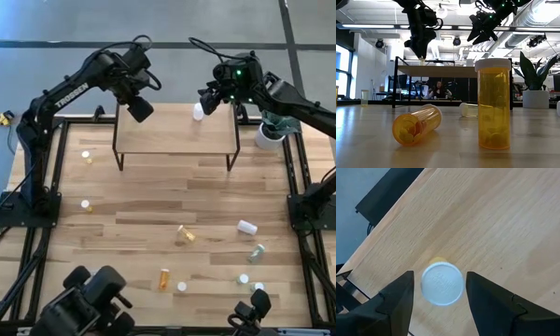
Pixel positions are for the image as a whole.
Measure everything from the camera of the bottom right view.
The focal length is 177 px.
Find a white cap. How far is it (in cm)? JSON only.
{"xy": [441, 283], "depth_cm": 10.5}
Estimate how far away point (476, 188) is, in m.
0.16
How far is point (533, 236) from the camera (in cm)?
16.0
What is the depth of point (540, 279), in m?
0.16
